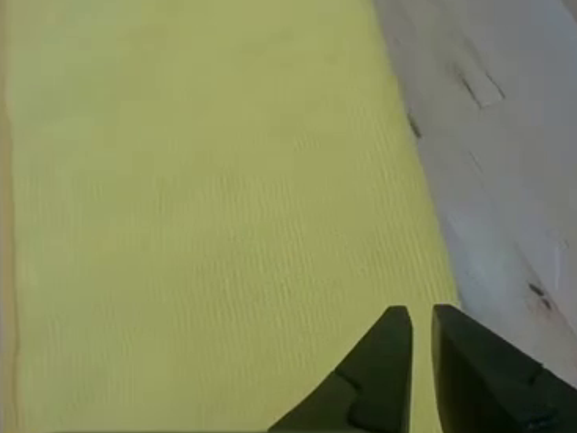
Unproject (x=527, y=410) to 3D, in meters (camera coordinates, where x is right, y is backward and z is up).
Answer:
(0.029, -0.059, -0.024)

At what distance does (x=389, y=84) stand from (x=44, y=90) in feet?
0.432

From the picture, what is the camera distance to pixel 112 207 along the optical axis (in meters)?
0.189

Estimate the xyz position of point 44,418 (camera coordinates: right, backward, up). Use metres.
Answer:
(-0.074, -0.166, -0.062)

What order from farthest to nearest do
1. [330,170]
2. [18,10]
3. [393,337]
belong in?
[18,10] > [330,170] > [393,337]

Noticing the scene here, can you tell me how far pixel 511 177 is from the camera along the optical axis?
17.6 cm

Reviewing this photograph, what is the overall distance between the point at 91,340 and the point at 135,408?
0.027 m

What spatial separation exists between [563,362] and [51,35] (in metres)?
0.227

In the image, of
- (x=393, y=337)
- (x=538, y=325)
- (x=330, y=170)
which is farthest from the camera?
(x=330, y=170)

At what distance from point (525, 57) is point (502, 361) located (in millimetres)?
159

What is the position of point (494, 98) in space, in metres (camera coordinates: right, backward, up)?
(0.079, -0.188, 0.045)

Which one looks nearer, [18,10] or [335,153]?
[335,153]

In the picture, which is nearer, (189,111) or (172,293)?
(172,293)

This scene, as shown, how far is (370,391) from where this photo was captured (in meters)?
0.066

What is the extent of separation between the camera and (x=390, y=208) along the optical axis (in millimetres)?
175

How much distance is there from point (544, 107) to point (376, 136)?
0.066 meters

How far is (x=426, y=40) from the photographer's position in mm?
201

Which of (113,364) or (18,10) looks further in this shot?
(18,10)

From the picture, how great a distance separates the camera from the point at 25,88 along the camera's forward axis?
214 mm

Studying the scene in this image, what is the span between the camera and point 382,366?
74 mm

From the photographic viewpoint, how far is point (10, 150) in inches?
8.09

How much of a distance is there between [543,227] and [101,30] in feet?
0.610

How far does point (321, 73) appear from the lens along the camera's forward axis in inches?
7.82
